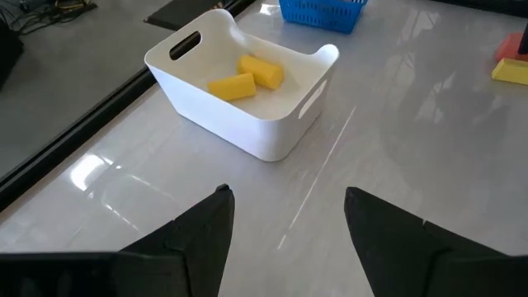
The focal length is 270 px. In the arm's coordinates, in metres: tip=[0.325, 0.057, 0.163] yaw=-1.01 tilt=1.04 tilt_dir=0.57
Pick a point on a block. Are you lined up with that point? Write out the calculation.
Block: at (268, 73)
Where the gripper would land if it went straight down: (280, 289)
Offset right in the image ≈ -0.010 m
Offset up in the image ≈ 0.252 m
Image right, in the arm's axes = (cos(yaw), sin(yaw)) = (cos(-1.01), sin(-1.01)) = (0.532, -0.847)
Image up, in the arm's axes = (-sin(yaw), cos(yaw)) = (0.847, 0.532)
Move = offset right * image right + offset up * image up = -0.010 * (0.532, -0.847) + 0.252 * (0.847, 0.532) = (0.208, 0.143) m
New position = tip + move = (0.325, 0.057) + (0.208, 0.143) = (0.533, 0.200) m
Distance to move = sqrt(0.208^2 + 0.143^2) = 0.252 m
Lined up (within 0.02 m)? 0.252 >= 0.02, so no
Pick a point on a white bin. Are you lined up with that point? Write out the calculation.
White bin: at (262, 122)
Where the gripper would land if it went straight down: (280, 289)
Offset right in the image ≈ -0.015 m
Offset up in the image ≈ 0.124 m
Image right, in the arm's axes = (cos(yaw), sin(yaw)) = (cos(-1.01), sin(-1.01)) = (0.532, -0.847)
Image up, in the arm's axes = (-sin(yaw), cos(yaw)) = (0.847, 0.532)
Move = offset right * image right + offset up * image up = -0.015 * (0.532, -0.847) + 0.124 * (0.847, 0.532) = (0.097, 0.079) m
New position = tip + move = (0.325, 0.057) + (0.097, 0.079) = (0.422, 0.136) m
Distance to move = sqrt(0.097^2 + 0.079^2) = 0.125 m
Lined up (within 0.02 m)? 0.125 >= 0.02, so no
